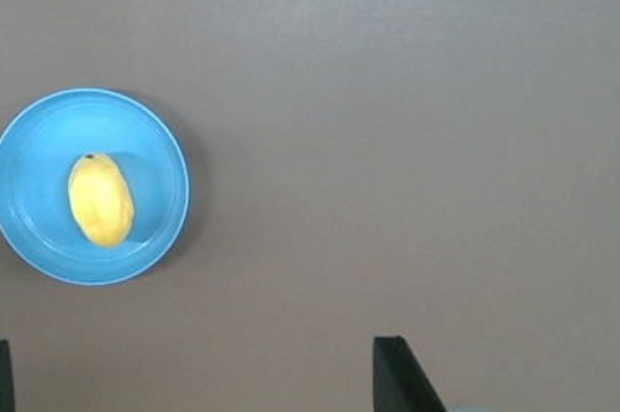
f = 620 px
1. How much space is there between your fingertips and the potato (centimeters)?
40.8 cm
